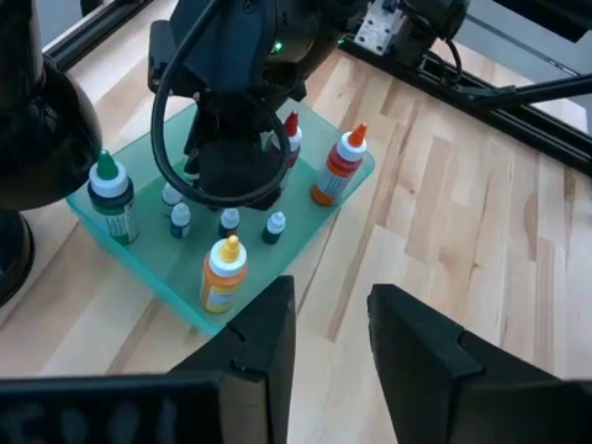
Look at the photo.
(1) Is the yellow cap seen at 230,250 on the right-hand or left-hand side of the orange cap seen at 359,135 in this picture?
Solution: left
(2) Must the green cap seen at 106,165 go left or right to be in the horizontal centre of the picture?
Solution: right
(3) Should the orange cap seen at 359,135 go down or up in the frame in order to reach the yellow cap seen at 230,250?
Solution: down
